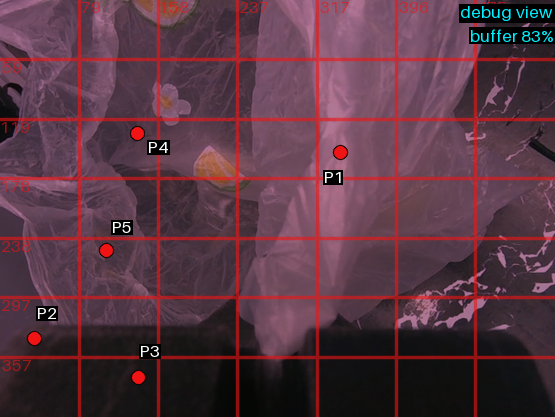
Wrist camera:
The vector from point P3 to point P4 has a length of 306 mm.
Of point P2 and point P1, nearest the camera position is point P2.
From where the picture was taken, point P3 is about 31 mm away.
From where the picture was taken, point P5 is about 235 mm away.
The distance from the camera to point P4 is 309 mm.
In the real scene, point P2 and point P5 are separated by 219 mm, point to point.
